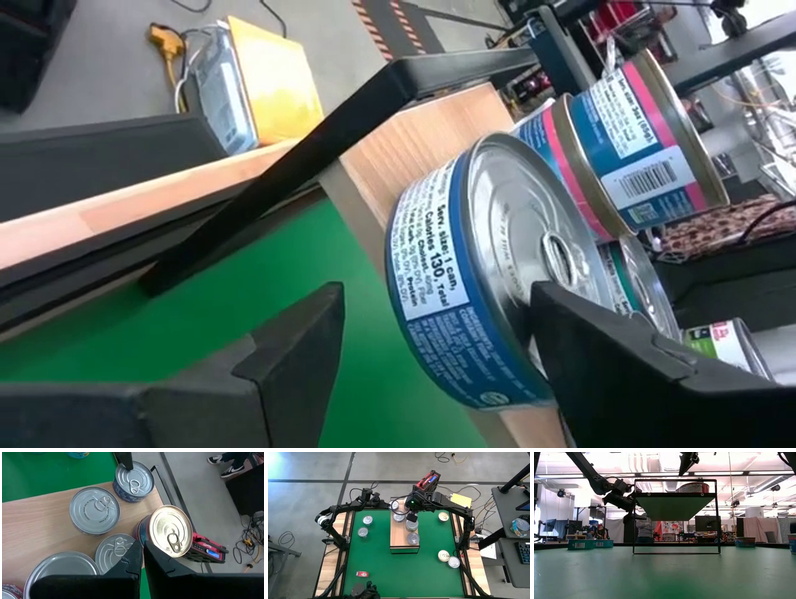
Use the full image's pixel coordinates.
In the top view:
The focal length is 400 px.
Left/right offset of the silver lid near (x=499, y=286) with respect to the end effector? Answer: Right 0.014 meters.
